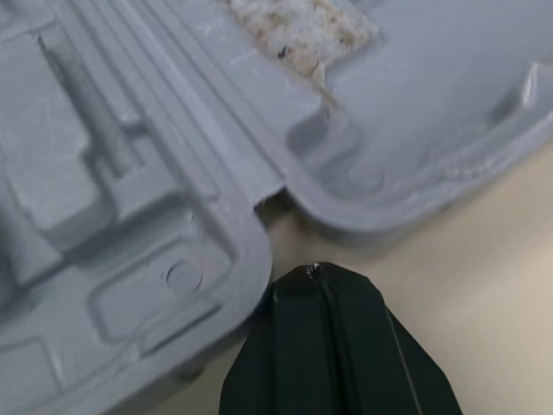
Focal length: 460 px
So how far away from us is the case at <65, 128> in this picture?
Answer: 4.4 inches
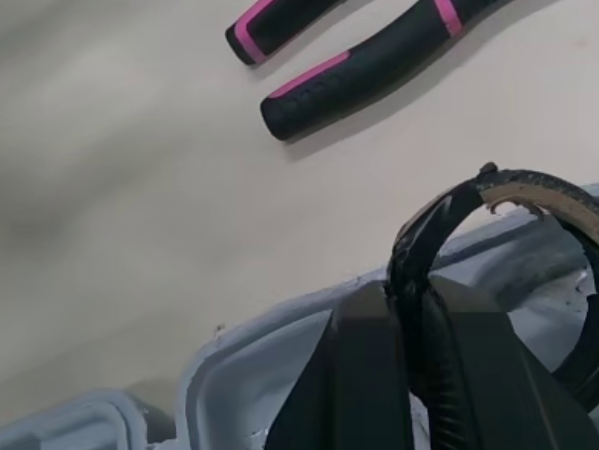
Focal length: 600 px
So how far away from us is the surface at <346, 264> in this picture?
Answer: 6.6 inches
